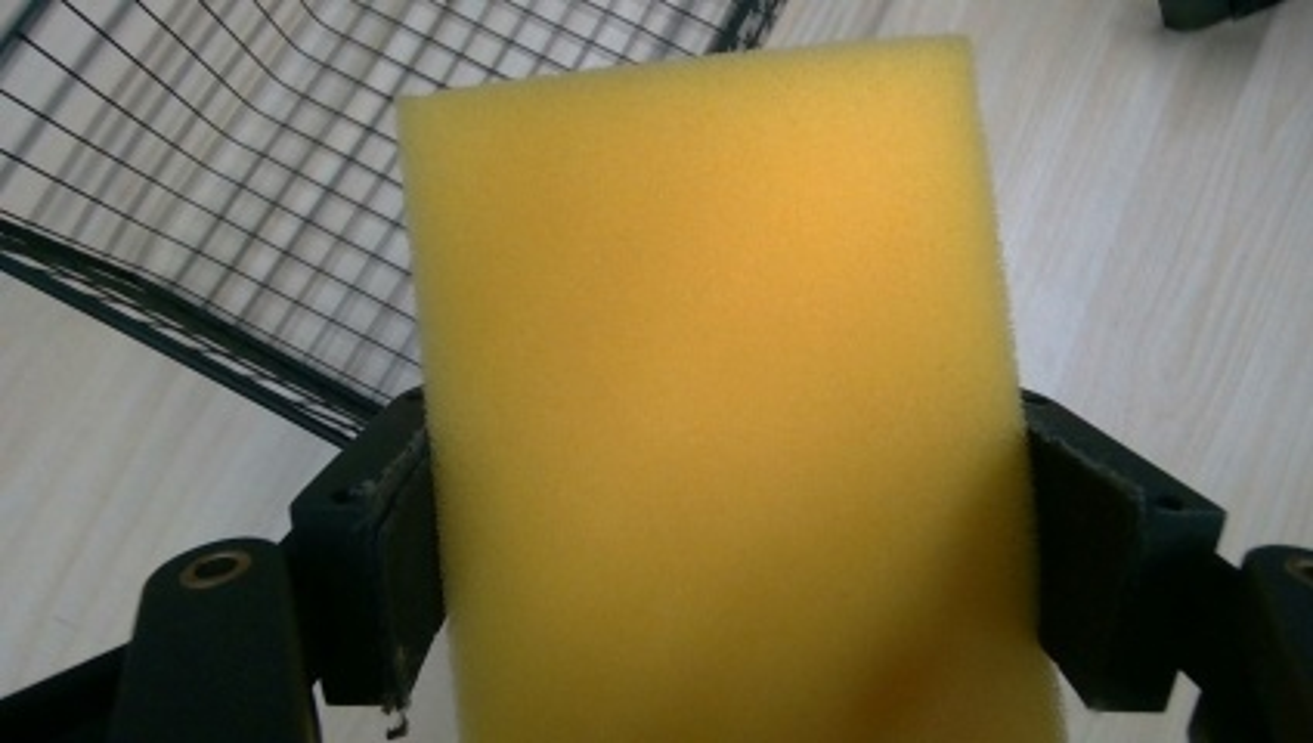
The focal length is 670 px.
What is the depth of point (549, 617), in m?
0.07
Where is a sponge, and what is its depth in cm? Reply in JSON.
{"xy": [723, 376], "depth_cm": 7.2}
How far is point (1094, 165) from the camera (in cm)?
24.3
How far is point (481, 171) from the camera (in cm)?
7.2
